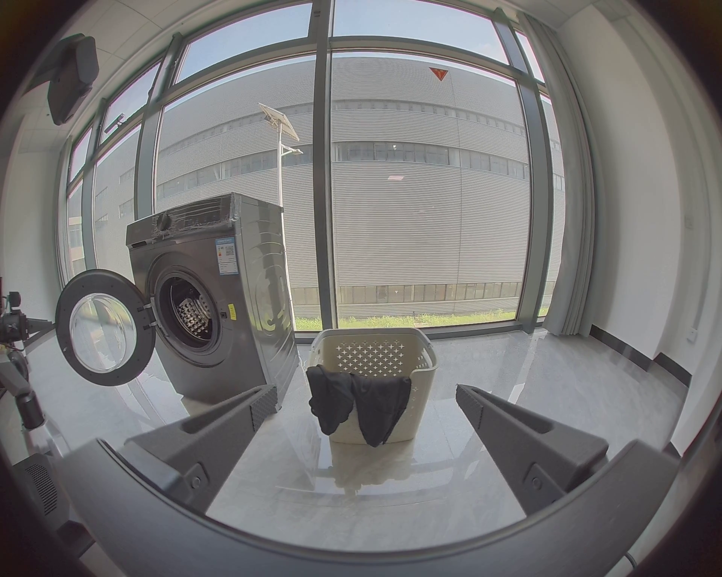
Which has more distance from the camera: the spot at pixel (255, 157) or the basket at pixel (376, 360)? spot at pixel (255, 157)
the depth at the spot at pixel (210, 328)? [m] 0.679
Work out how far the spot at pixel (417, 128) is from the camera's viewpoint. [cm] 94.1
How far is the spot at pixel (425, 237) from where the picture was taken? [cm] 114.4
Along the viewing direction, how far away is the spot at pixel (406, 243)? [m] 1.152
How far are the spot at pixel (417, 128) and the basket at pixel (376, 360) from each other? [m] 1.283
